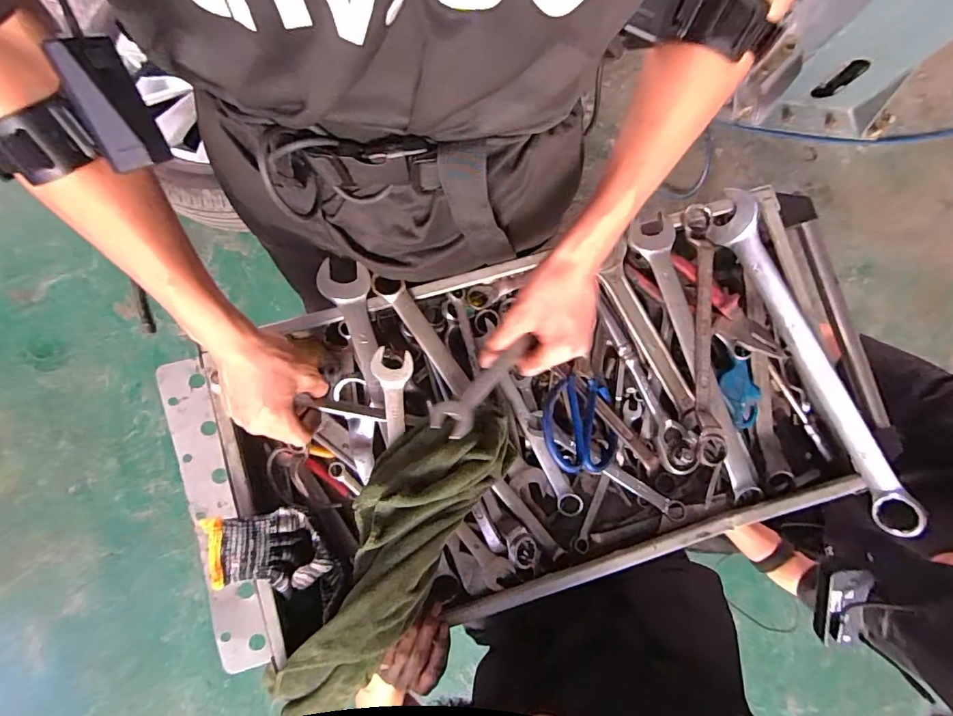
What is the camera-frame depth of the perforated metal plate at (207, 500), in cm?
52.6
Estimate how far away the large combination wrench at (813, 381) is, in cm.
52.2
